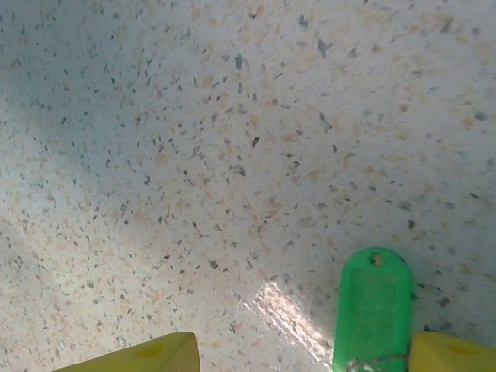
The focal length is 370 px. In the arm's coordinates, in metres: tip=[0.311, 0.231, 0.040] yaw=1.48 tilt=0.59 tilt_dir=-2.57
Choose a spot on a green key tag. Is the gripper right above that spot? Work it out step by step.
Green key tag: at (376, 280)
Where the gripper would land: (332, 323)
Error right in the image ~ 0.014 m
Error up in the image ~ 0.014 m
Image right, in the arm's axes = (cos(yaw), sin(yaw)) = (cos(1.48), sin(1.48)) = (0.091, 0.996)
Image up, in the arm's axes = (-sin(yaw), cos(yaw)) = (-0.996, 0.091)
Move = error right * image right + error up * image up = 0.014 * (0.091, 0.996) + 0.014 * (-0.996, 0.091) = (-0.013, 0.015) m
Target = tip + move = (0.311, 0.231) + (-0.013, 0.015) = (0.298, 0.246) m
Distance to move = sqrt((-0.013)**2 + 0.015**2) = 0.01985 m
Lined up (within 0.02 m)? 0.01985 < 0.02, so yes
